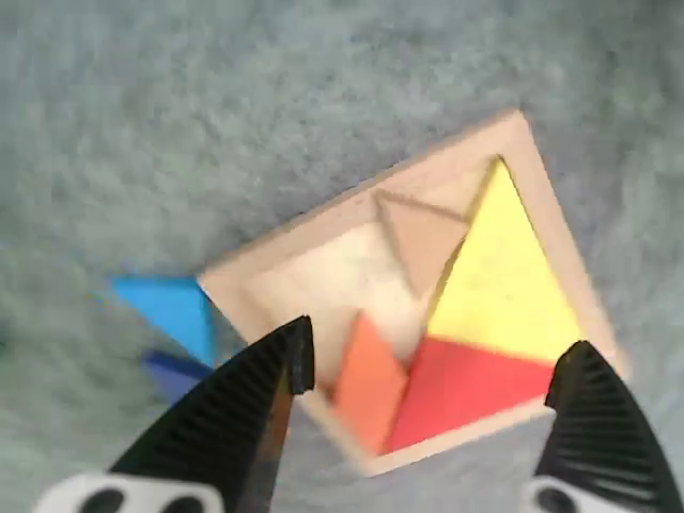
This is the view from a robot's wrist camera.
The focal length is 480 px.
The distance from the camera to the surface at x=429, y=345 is 209 millimetres.
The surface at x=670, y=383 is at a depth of 245 millimetres.
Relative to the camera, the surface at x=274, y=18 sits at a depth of 143 millimetres.
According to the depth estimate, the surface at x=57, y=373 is 217 millimetres from the camera.
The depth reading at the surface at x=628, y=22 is 154 millimetres.
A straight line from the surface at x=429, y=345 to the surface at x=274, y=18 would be 140 millimetres long.
